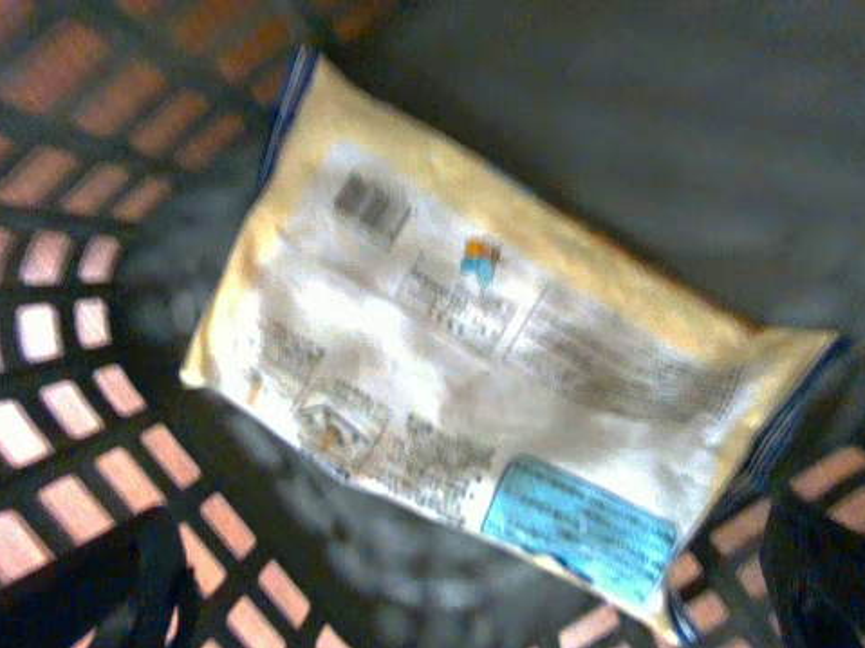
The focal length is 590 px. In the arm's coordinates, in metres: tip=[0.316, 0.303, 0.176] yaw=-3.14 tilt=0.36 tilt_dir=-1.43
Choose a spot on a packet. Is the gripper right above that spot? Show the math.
Packet: at (513, 385)
Going straight down, the gripper lands at: (491, 388)
Gap right in the image ≈ 0.008 m
Gap up in the image ≈ 0.001 m
Image right, in the arm's axes = (cos(yaw), sin(yaw)) = (cos(-3.14), sin(-3.14)) = (-1.000, -0.002)
Image up, in the arm's axes = (-sin(yaw), cos(yaw)) = (0.002, -1.000)
Move = gap right · image right + gap up · image up = 0.008 · (-1.000, -0.002) + 0.001 · (0.002, -1.000) = (-0.008, -0.001) m
Goal = tip + move = (0.316, 0.303) + (-0.008, -0.001) = (0.308, 0.302) m
Length of the move = √((-0.008)² + (-0.001)²) = 0.008 m
Lined up (within 0.02 m)? 0.008 < 0.02, so yes
